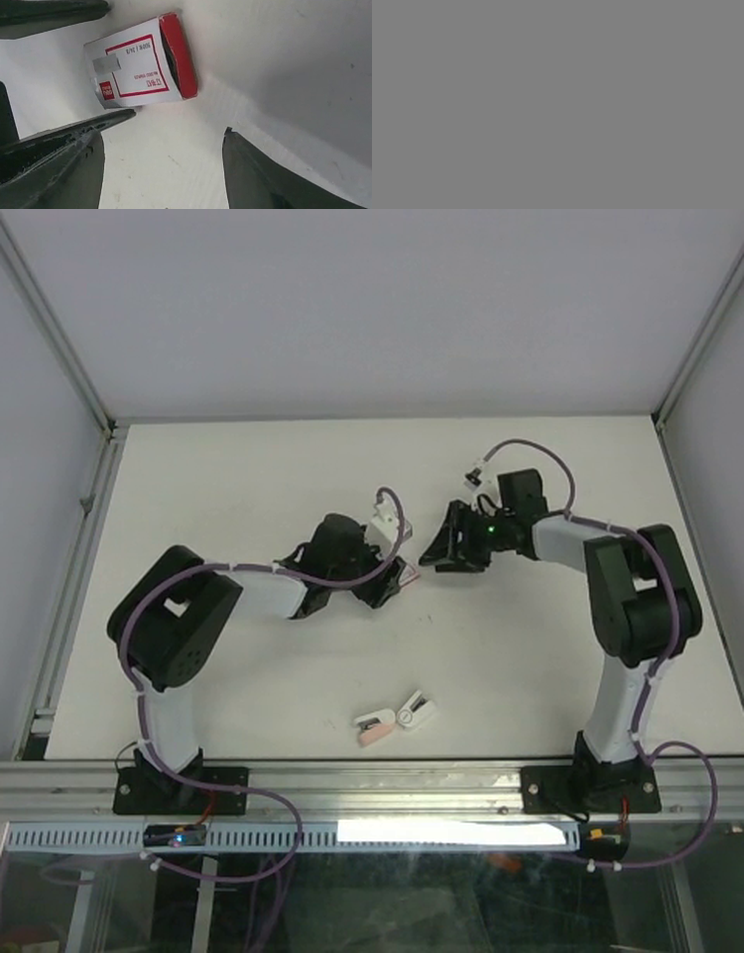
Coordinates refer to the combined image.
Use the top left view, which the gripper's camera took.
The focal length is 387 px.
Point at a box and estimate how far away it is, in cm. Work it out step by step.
Position in the image: (141, 73)
Edges: (130, 27), (151, 103)
Size in the image = sqrt((151 - 130)^2 + (103 - 27)^2) = 79 px
True size: about 3.8 cm
Depth = focal length * true size / size in the image = 387 * 3.8 / 79 = 18.6 cm
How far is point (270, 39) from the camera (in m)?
0.143
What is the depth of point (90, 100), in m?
0.258
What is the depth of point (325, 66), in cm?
12.9
